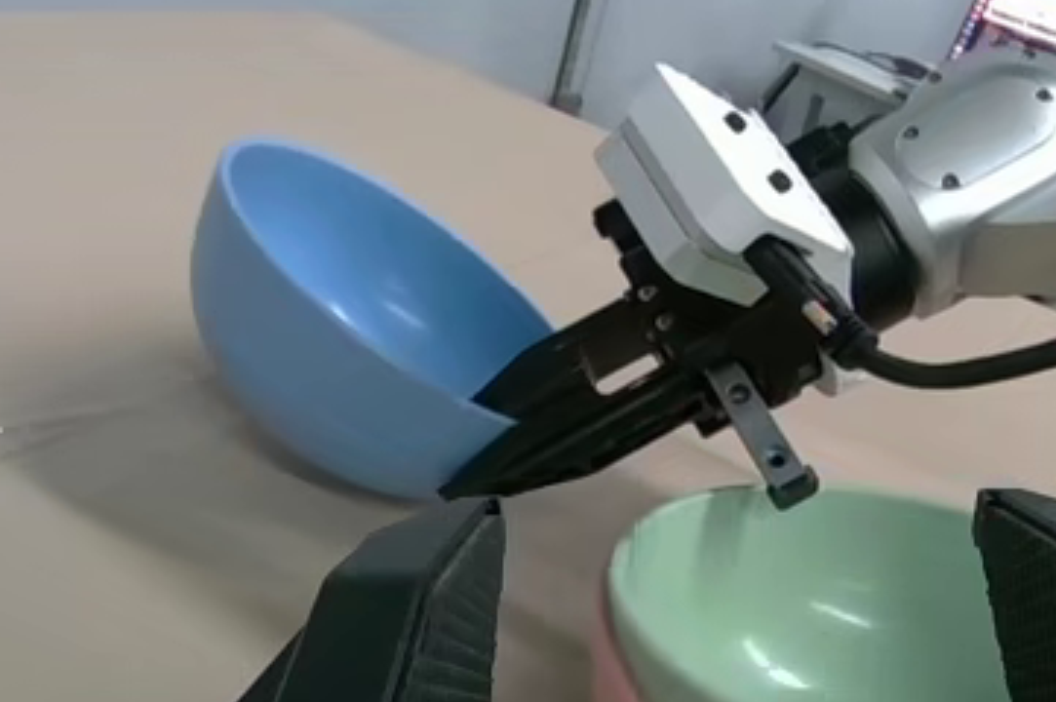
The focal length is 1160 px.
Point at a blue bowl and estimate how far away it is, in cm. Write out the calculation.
Location: (296, 296)
Edges: (201, 223), (501, 431)
Size in pixels = √((501 − 201)² + (431 − 223)²) = 365 px
Real size ≈ 9.9 cm
Distance = focal length × real size ÷ size in pixels = 1160 × 9.9 ÷ 365 = 31.5 cm
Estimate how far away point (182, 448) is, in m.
0.33
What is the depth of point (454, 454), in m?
0.31
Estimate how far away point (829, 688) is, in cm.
29.8
